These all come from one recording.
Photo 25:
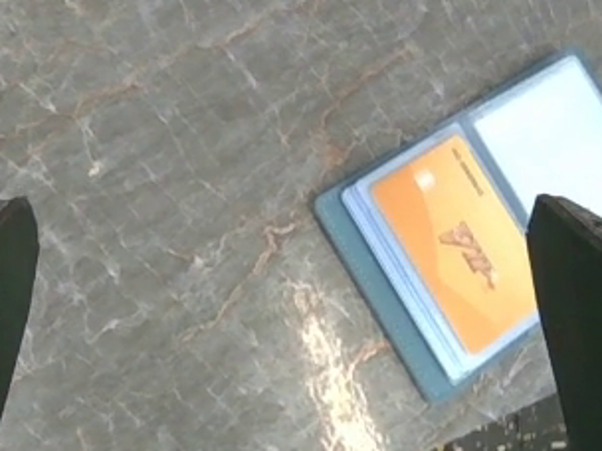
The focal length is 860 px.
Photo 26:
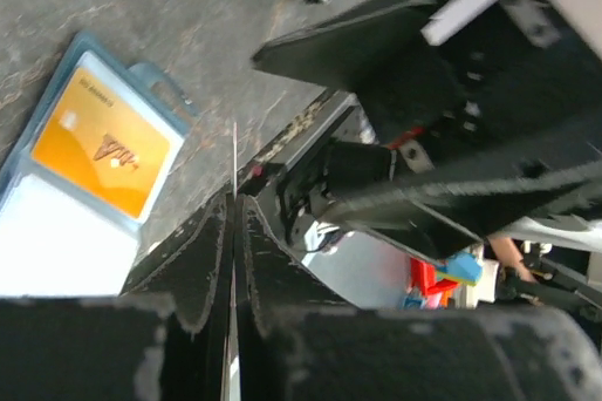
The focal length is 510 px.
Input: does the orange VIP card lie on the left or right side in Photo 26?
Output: left
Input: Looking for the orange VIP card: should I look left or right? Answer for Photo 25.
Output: right
